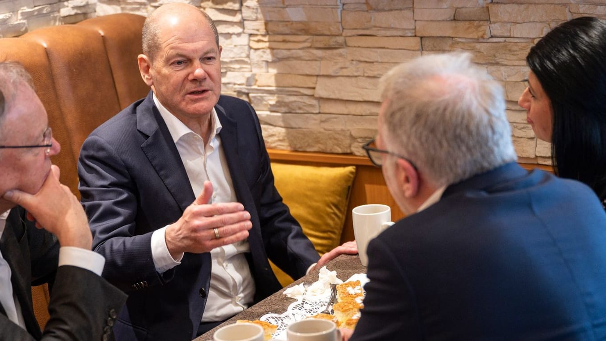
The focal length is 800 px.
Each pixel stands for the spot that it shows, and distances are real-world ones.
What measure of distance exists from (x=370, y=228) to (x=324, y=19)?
1.57 m

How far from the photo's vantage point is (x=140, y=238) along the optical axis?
215 cm

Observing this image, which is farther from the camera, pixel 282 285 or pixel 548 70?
pixel 282 285

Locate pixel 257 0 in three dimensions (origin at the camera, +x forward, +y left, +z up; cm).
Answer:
(352, 20, 75)

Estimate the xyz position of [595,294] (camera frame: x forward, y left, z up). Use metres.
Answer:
(1.27, -0.47, -0.20)

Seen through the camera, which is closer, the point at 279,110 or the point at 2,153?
the point at 2,153

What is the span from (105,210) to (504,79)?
64.3 inches

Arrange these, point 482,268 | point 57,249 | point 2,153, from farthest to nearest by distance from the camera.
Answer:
point 57,249 > point 2,153 > point 482,268

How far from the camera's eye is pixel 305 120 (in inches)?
140

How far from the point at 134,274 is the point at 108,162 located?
1.26 ft

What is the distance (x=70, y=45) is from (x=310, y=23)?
0.99 meters

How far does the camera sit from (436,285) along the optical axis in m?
1.20

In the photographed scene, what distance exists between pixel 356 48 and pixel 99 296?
1993 millimetres

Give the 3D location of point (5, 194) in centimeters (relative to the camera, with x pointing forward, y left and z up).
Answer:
(162, 60, -5)

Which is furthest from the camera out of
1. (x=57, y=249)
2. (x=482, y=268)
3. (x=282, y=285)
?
(x=282, y=285)

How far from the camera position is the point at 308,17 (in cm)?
341

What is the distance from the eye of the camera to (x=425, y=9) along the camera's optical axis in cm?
316

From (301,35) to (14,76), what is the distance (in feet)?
6.40

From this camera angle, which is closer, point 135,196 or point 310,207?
point 135,196

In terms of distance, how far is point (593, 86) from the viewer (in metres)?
1.75

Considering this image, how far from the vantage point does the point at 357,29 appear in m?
3.32

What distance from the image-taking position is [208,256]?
2.35 meters

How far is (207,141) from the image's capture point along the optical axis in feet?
8.36
